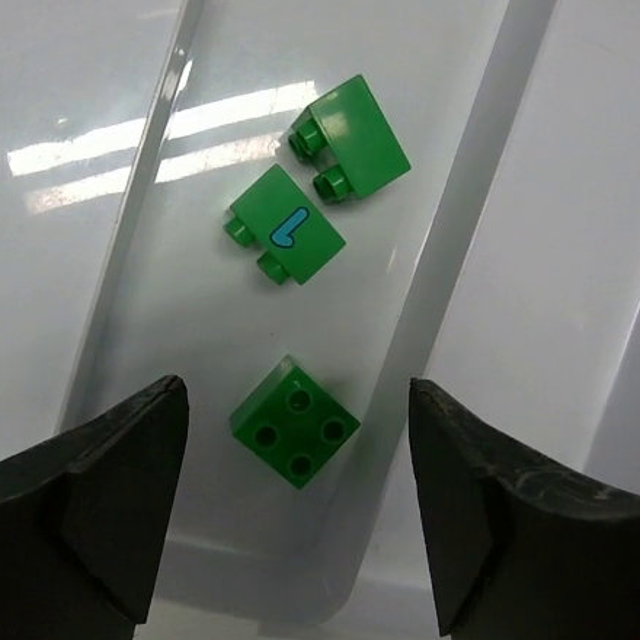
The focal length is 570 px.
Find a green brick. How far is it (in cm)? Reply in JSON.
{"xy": [277, 218], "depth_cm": 16.8}
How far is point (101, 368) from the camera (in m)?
0.195
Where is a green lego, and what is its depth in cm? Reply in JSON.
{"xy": [290, 422], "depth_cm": 18.9}
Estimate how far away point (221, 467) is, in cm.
21.0
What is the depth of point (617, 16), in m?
0.214
